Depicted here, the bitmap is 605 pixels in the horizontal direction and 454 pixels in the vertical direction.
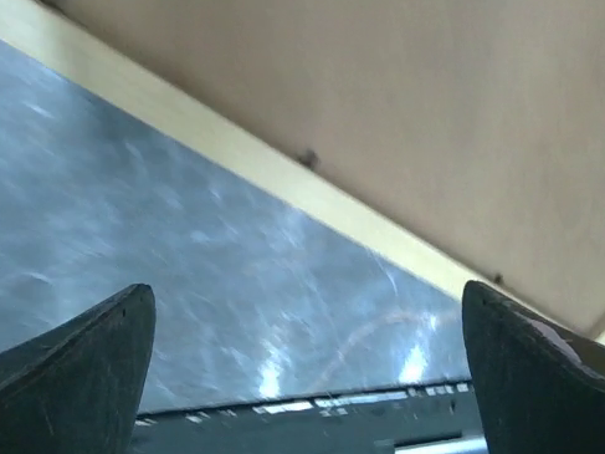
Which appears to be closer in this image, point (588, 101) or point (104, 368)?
point (104, 368)

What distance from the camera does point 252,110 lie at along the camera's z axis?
0.653ft

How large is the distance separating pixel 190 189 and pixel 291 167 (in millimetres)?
40

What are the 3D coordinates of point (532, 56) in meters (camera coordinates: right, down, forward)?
(0.094, -0.069, 0.216)

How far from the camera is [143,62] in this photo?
0.185m

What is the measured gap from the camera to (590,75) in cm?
22.9

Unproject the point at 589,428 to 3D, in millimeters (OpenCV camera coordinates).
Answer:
(42, 30, 78)

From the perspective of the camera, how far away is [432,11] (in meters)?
0.197

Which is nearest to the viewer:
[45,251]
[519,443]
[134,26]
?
[519,443]

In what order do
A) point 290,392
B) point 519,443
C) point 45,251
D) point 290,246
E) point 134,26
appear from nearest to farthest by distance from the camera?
point 519,443 < point 134,26 < point 45,251 < point 290,246 < point 290,392

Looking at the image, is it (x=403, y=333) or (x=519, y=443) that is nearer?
(x=519, y=443)

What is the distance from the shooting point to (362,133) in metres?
0.215

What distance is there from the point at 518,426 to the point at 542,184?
177mm

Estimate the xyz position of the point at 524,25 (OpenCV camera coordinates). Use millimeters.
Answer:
(88, -79, 209)

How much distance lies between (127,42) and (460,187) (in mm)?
150

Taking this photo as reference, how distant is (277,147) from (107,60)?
6.7cm

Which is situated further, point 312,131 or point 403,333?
point 403,333

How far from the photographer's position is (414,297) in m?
0.269

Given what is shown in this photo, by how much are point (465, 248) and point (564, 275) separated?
0.073 meters

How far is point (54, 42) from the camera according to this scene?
17.5 cm

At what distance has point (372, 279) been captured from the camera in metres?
0.256

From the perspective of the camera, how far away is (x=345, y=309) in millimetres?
261

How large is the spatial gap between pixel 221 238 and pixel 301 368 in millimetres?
88
